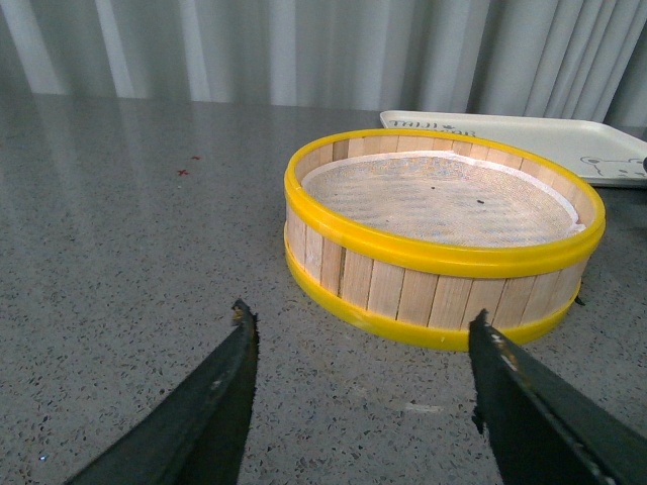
Would the gripper still be short of the round wooden-slat steamer basket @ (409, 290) after advancing 5 cm in the direction it points? Reply YES or NO.
YES

How far to the left or right of where the gripper is pointing is the round wooden-slat steamer basket, in centimetres? Tell me briefly.
Approximately 3.8 cm to the right.

